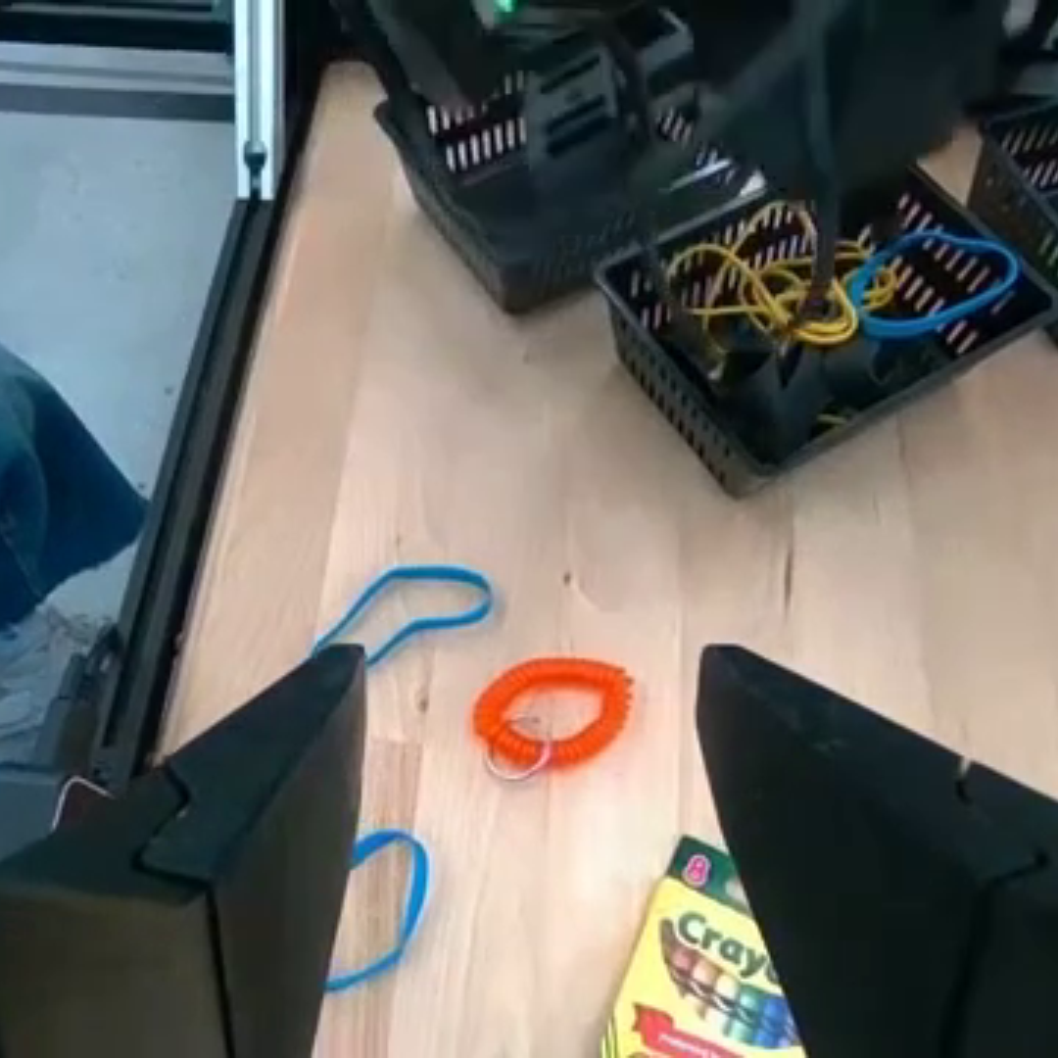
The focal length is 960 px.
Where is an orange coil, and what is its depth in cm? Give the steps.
Position in the image: (548, 674)
Edge pixels: (474, 714), (627, 714)
Size in pixels = 627 − 474 = 153 px
Actual size ≈ 5.6 cm
Depth = focal length × actual size ÷ size in pixels = 960 × 5.6 ÷ 153 = 35.1 cm
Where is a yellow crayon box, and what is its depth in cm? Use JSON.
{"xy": [703, 1009], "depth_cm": 30.2}
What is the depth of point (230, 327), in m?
0.442
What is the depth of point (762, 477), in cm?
34.9
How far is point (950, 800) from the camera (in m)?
0.069
